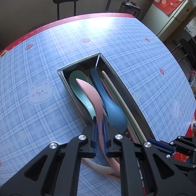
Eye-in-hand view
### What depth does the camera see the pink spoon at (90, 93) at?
about 10.7 cm

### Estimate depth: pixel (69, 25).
about 24.4 cm

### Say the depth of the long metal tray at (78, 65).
about 16.8 cm

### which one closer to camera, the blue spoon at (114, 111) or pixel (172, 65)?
the blue spoon at (114, 111)

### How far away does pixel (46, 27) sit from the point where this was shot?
about 22.8 cm

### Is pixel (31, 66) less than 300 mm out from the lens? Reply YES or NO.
YES

